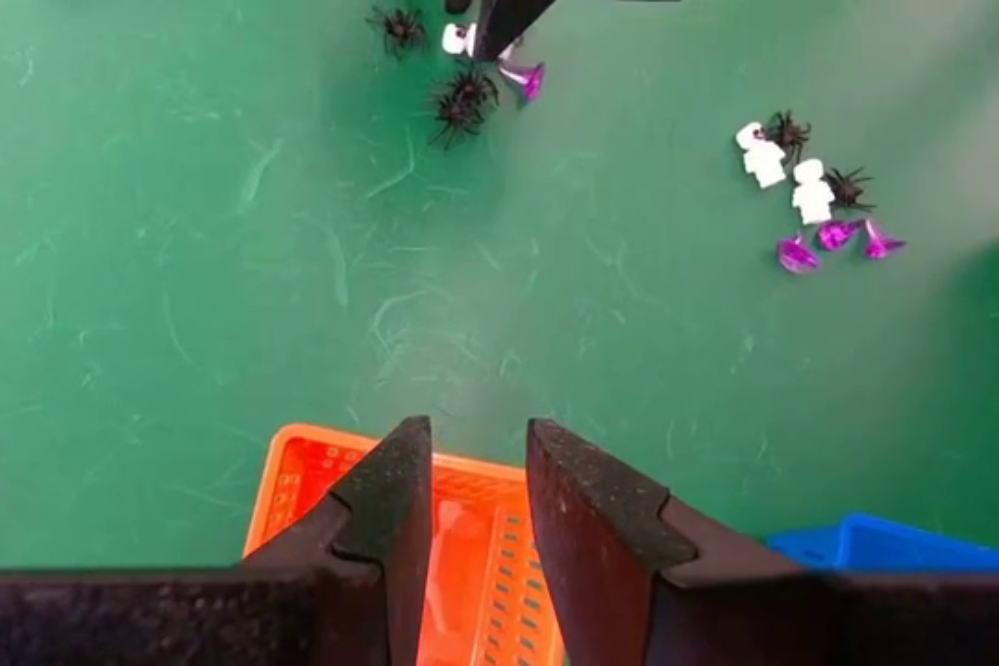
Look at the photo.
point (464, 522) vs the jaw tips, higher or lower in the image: lower
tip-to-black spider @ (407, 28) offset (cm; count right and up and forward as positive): [-2.1, +10.0, +24.2]
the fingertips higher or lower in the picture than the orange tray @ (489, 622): higher
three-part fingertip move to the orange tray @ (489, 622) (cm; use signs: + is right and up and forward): [+1.6, -14.3, +10.0]
